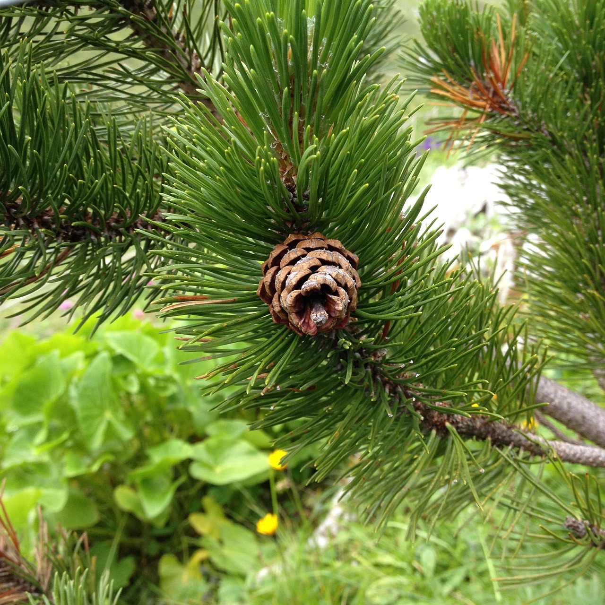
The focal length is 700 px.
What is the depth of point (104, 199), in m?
0.28
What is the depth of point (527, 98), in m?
0.37
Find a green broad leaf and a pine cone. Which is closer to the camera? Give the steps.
Green broad leaf: pixel (99, 404), depth ≈ 76.8 cm
Pine cone: pixel (310, 283), depth ≈ 22.8 cm
Depths: 22.8 < 76.8
Answer: pine cone
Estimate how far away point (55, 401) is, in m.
0.78
